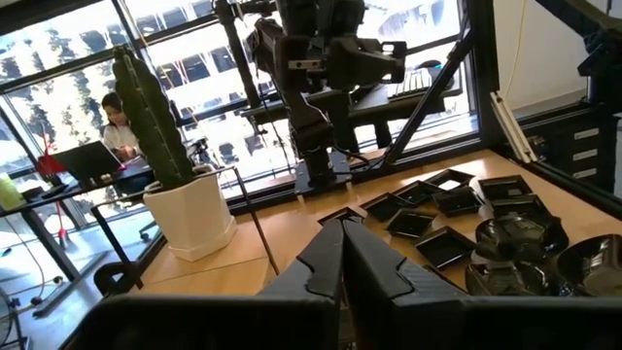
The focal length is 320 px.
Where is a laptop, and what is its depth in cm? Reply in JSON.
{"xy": [89, 160], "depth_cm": 199.8}
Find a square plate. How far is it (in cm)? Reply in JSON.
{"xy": [445, 246], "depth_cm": 39.6}
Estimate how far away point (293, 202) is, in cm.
68.2
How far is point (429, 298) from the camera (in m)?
0.06
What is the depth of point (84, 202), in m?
3.36
